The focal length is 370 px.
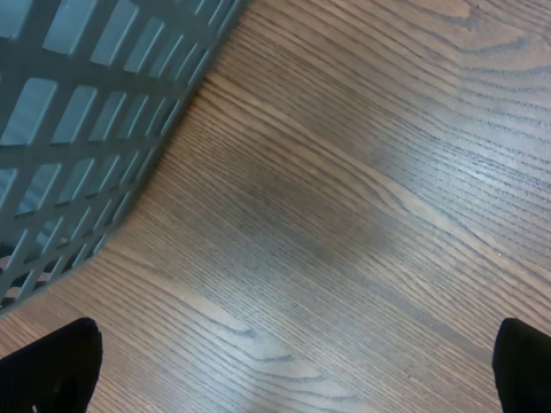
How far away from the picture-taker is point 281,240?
0.290 m

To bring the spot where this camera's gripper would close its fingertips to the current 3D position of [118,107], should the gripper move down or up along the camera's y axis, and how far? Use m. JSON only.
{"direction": "up", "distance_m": 0.086}

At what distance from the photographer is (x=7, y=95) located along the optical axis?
130 mm

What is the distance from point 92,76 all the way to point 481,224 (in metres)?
0.254

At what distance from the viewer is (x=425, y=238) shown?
0.876 feet

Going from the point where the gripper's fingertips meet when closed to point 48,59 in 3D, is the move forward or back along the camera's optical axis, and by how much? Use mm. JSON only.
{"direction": "forward", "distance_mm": 42}

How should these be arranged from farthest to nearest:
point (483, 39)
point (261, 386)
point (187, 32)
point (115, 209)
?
1. point (261, 386)
2. point (115, 209)
3. point (483, 39)
4. point (187, 32)

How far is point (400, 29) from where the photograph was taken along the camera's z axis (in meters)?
0.249

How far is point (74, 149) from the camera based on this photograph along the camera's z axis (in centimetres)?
18.6

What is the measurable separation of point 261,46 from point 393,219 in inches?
6.23

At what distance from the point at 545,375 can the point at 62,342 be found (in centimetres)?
9.9

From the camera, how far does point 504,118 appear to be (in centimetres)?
24.4

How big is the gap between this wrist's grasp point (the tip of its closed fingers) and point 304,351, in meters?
0.224

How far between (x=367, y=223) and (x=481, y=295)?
0.098 metres

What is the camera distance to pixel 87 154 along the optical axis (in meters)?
0.200

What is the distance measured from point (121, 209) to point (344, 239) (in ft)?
0.574

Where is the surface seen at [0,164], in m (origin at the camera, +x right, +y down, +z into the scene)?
(-0.106, -0.016, 0.147)

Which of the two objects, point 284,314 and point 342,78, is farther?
point 284,314

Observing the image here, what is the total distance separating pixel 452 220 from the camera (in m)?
0.261

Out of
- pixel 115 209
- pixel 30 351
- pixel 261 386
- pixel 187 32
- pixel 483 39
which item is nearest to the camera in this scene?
pixel 30 351

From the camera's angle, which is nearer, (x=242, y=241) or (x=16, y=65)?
(x=16, y=65)

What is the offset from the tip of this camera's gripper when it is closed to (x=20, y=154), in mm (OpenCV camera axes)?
(-106, -55, 59)

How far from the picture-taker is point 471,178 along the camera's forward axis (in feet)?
0.834

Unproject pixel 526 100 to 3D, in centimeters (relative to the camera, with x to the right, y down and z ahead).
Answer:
(16.8, -7.1, 24.0)

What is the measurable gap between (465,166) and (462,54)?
0.248 feet

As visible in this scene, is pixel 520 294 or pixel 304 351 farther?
pixel 304 351

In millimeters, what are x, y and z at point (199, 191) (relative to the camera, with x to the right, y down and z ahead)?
(-60, -12, 297)
